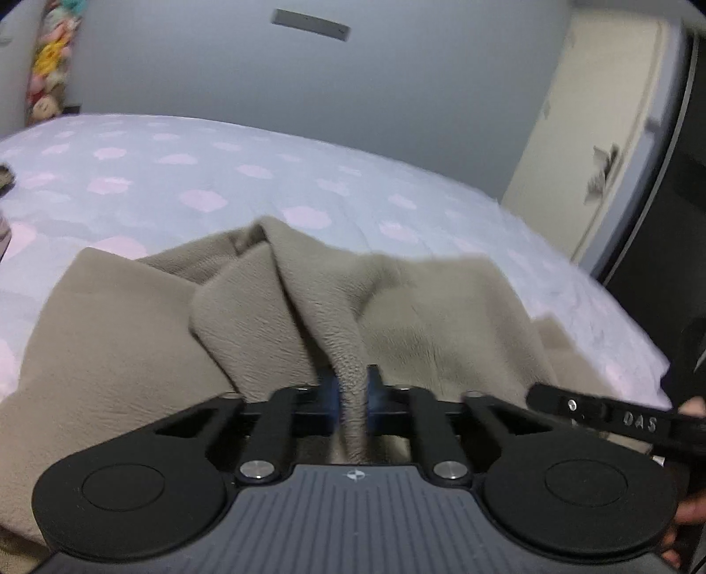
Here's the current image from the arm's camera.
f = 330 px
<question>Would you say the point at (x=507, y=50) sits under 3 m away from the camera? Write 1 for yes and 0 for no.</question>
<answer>1</answer>
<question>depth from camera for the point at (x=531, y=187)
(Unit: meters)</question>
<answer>~2.04 m</answer>
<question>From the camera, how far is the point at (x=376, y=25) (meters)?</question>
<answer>~1.40 m</answer>
